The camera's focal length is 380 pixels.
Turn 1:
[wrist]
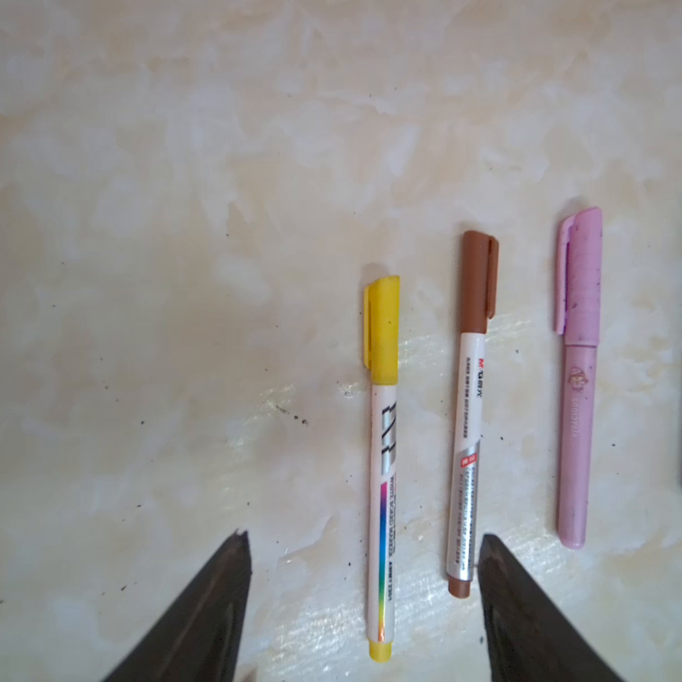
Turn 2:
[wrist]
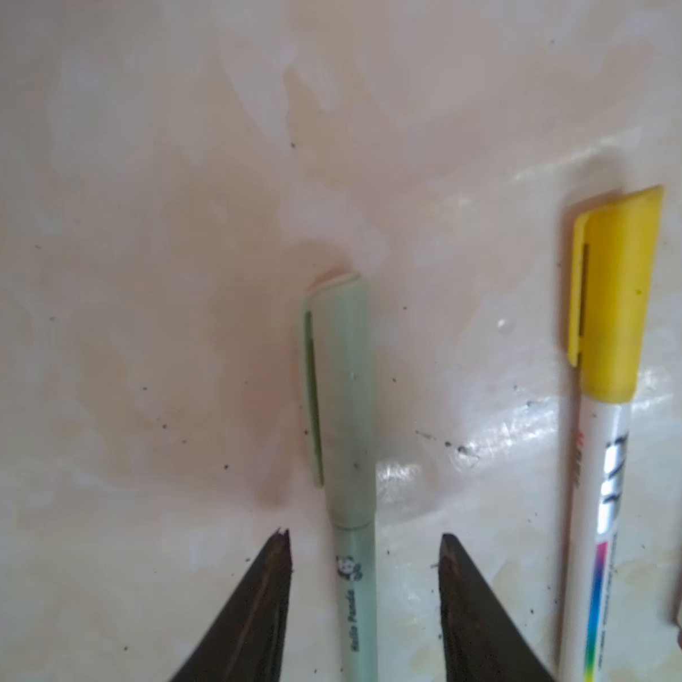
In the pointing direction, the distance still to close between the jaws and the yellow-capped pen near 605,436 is 0.8 cm.
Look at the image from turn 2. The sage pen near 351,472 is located 2.0 cm from the end effector's fingertips.
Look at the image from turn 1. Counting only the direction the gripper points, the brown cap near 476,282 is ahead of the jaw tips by 9.2 cm.
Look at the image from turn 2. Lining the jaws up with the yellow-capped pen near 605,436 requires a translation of 5.8 cm to the right and 2.7 cm up.
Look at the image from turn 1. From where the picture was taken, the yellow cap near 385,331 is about 15.6 cm away.
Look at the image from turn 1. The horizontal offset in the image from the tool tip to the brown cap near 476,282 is 5.0 cm to the right.
